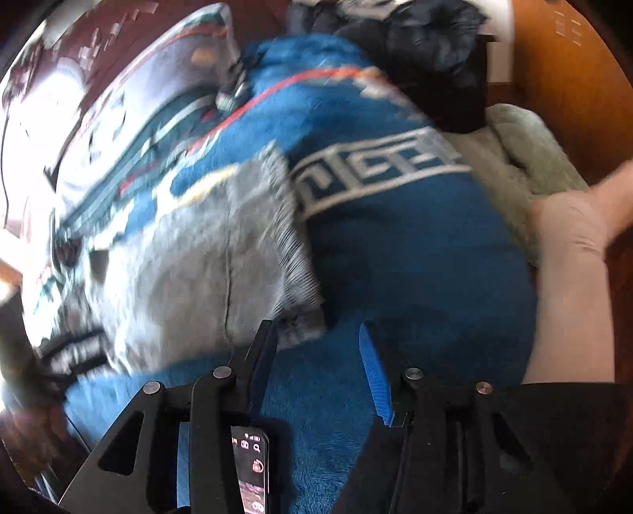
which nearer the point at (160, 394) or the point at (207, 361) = The point at (160, 394)
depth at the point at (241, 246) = 0.185 m
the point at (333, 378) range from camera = 0.136 m
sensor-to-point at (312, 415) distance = 0.131 m
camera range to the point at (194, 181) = 0.272 m
